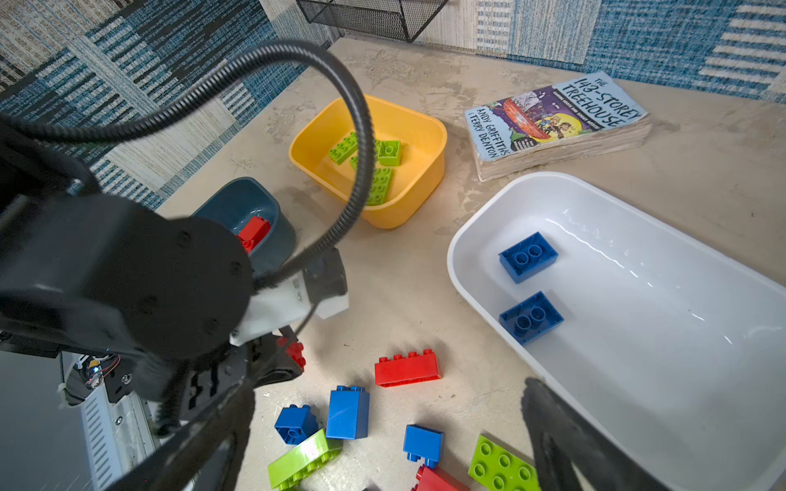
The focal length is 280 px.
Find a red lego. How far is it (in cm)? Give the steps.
Location: (416, 369)
Opposite edges: (375, 373), (437, 363)
Size in pixels = √((437 − 375)² + (373 − 363)²) = 63 px
Real size ≈ 6.6 cm
Distance = focal length × real size / size in pixels = 280 × 6.6 / 63 = 29.3 cm
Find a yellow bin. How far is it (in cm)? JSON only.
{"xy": [421, 131], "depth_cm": 42.2}
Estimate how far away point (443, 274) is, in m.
0.350
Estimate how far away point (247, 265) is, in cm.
14.9
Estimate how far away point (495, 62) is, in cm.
51.5
